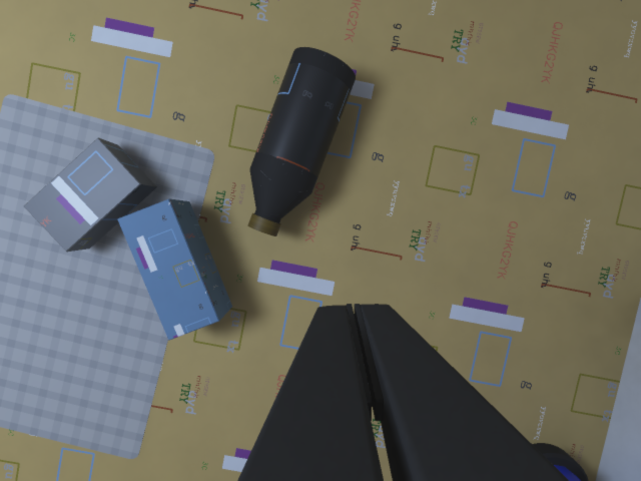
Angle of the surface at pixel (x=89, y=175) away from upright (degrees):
90
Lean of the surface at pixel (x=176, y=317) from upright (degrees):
90
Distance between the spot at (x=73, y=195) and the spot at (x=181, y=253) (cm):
12
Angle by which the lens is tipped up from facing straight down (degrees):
4
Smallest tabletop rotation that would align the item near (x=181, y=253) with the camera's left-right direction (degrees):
69
